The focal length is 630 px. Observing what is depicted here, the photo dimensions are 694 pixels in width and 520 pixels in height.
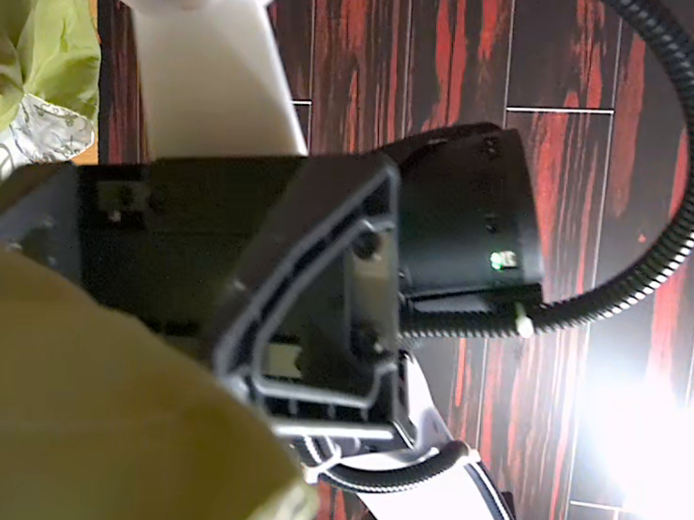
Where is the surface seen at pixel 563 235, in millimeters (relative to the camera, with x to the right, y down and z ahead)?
(242, -32, 799)

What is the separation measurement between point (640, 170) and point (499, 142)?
0.594m

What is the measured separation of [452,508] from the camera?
1.387 ft

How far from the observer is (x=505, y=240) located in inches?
9.62

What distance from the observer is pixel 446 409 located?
86.4 cm

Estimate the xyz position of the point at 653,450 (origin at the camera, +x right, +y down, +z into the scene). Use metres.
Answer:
(0.353, 0.206, 0.874)

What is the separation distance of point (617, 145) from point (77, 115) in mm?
591

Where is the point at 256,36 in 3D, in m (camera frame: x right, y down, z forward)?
(-0.025, -0.057, 0.167)

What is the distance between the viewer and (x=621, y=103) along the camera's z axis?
76.3 centimetres

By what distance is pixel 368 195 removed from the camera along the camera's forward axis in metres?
0.159

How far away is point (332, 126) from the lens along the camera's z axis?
0.769 m

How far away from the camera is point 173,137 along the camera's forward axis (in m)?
0.178

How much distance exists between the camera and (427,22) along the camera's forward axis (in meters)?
0.741

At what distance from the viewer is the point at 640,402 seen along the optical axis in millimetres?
857

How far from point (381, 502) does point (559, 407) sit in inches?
19.76

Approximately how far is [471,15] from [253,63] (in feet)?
2.067
